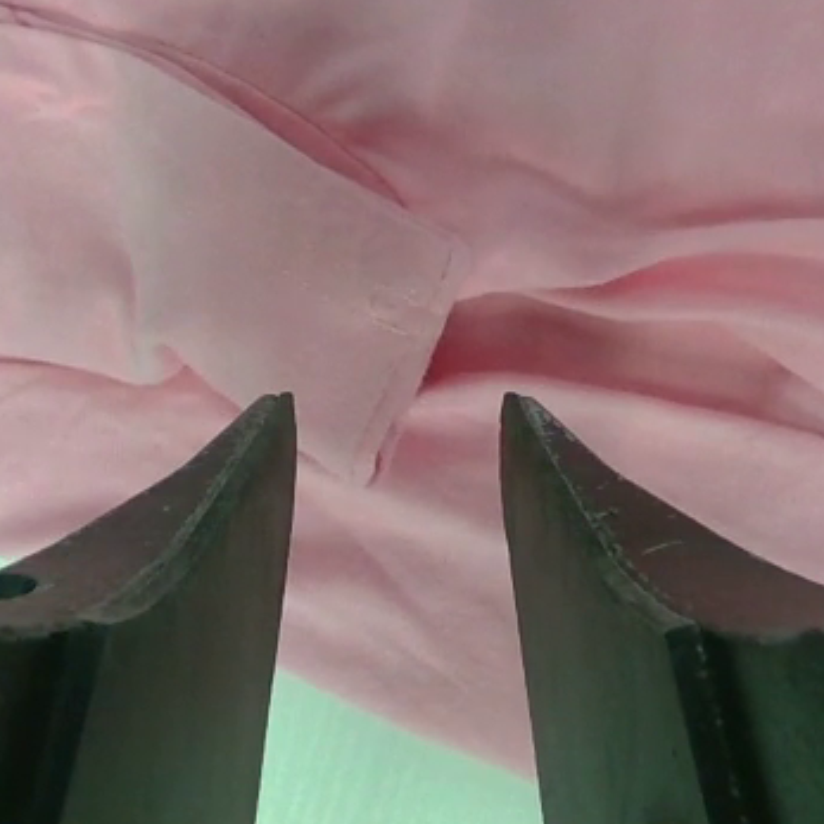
After a 12 cm push forward along its pointing axis, is the end effector still shy of the pink fabric at (x=685, y=93)? (Y/N)

N

Where does the pink fabric at (x=685, y=93) sit laterally compared with the fingertips? Give it in centimeters. Answer in a sentence.

I'd say 5.9 cm to the right.

